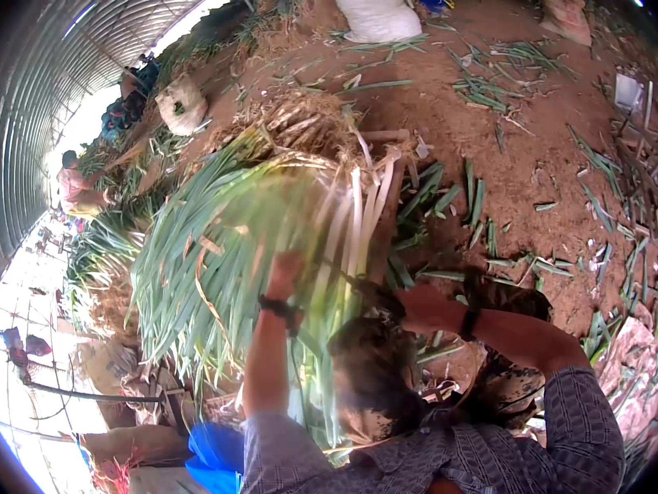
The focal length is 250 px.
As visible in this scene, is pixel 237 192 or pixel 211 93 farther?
pixel 211 93

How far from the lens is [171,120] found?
182.3cm

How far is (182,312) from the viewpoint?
0.561m

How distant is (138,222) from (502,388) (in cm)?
215.9

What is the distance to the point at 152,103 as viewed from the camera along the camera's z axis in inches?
109.16

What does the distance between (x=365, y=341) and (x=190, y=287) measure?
17.77 inches

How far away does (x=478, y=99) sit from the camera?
0.956 meters

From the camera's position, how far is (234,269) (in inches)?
24.53

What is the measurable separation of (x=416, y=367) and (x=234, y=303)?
613 millimetres

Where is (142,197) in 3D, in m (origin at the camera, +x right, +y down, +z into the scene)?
(-1.653, -0.413, 1.755)

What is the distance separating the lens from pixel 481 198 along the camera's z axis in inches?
33.24

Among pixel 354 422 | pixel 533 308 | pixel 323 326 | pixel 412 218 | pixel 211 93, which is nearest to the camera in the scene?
pixel 533 308

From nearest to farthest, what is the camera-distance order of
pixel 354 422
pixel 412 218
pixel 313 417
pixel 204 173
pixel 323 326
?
pixel 354 422 → pixel 323 326 → pixel 204 173 → pixel 313 417 → pixel 412 218

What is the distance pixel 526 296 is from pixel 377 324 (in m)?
0.282

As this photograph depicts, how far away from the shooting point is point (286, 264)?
53.9 centimetres

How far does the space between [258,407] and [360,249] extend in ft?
1.375

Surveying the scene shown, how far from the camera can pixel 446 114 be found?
1011 millimetres

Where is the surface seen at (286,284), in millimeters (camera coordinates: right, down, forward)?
(-89, 79, 528)

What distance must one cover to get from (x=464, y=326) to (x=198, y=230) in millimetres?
667

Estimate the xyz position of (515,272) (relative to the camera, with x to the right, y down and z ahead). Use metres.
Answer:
(0.666, 0.100, 0.721)

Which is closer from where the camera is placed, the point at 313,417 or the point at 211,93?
the point at 313,417

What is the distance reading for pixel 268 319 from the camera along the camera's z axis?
437 mm

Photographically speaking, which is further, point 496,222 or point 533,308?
point 496,222
